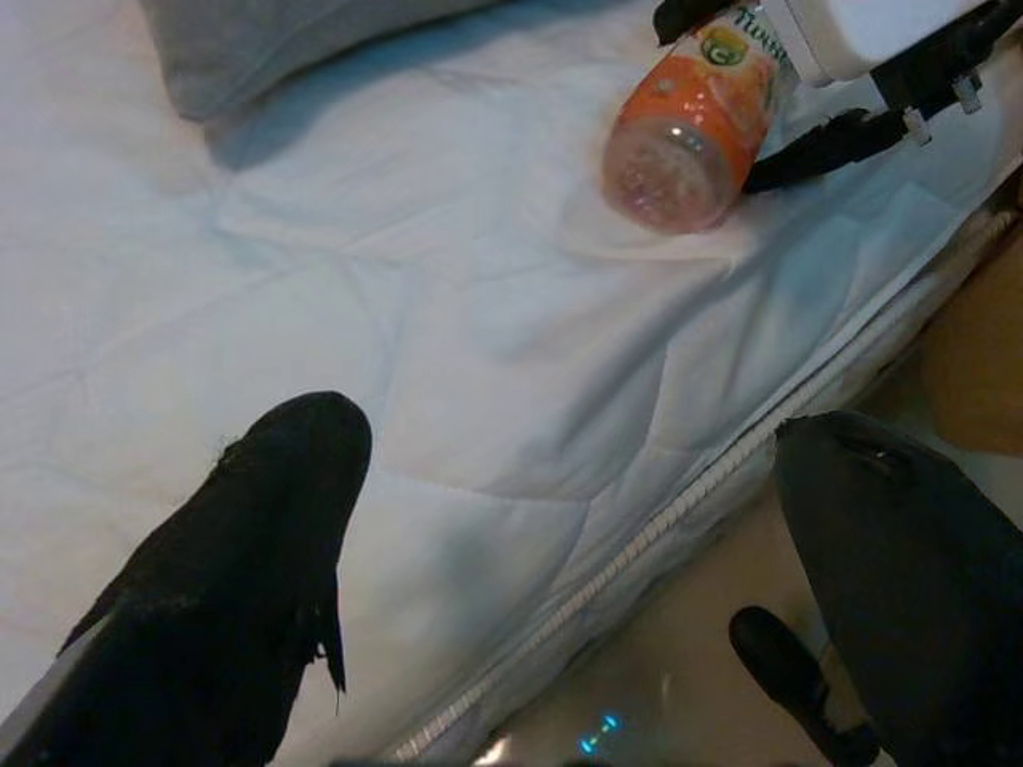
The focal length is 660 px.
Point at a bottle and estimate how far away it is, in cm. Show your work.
Location: (691, 127)
Edges: (640, 83), (760, 143)
Span in the image = √((760 - 640)² + (143 - 83)²) = 134 px
Real span ≈ 5.1 cm
Depth = focal length · real span / span in the image = 660 · 5.1 / 134 = 25.1 cm
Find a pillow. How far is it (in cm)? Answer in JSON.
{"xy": [226, 48], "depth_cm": 24.8}
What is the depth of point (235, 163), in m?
0.285
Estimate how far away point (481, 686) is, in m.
0.281
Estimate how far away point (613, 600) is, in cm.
33.5
